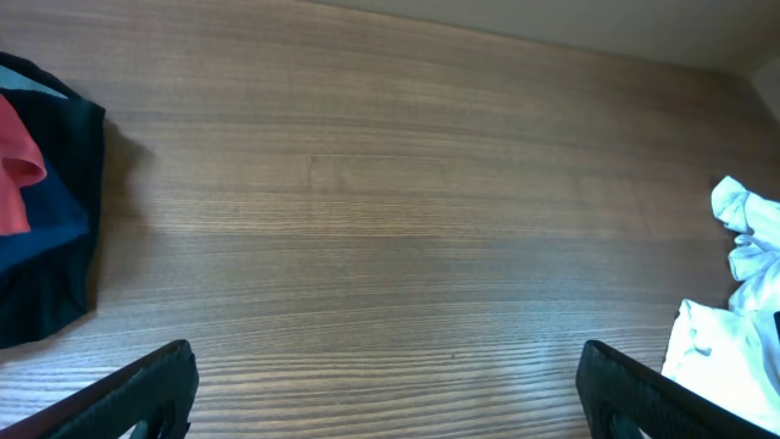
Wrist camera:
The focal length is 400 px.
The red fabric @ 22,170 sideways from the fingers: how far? For the red fabric @ 22,170: 24.5 cm to the left.
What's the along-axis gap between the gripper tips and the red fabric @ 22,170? Approx. 17.8 cm.
